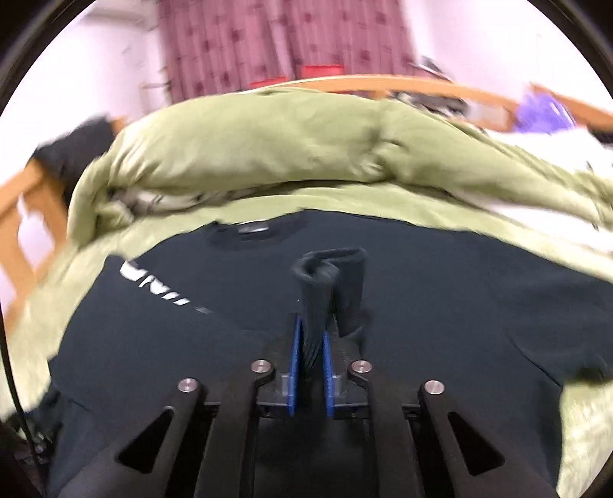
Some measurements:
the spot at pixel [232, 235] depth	0.35 metres
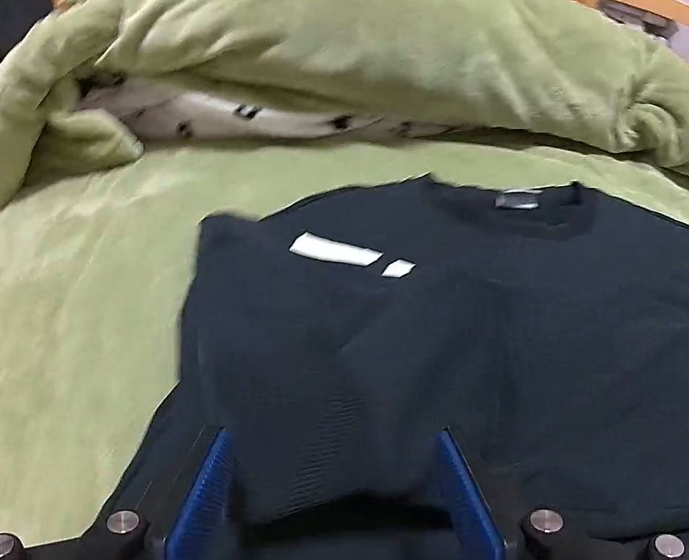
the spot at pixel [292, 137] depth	0.50 metres
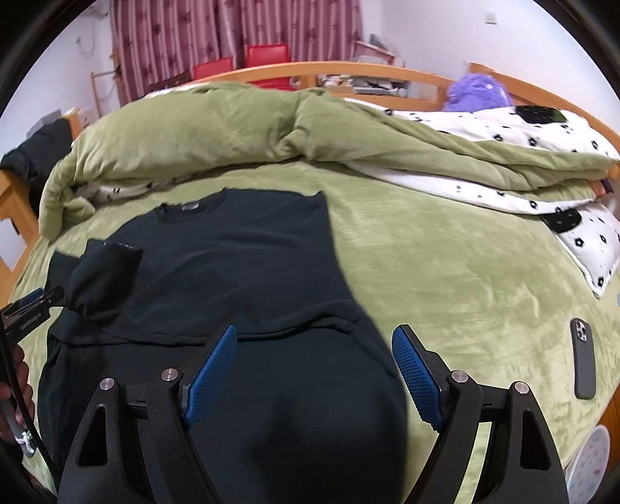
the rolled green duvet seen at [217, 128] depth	0.47 metres
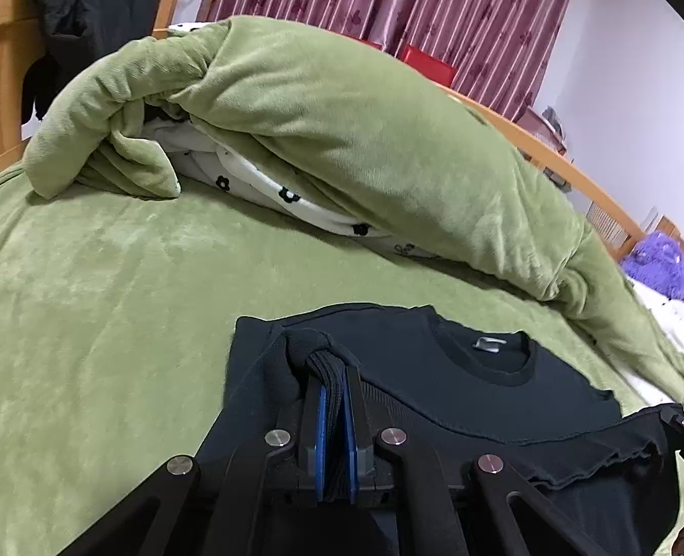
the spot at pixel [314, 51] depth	0.31 metres
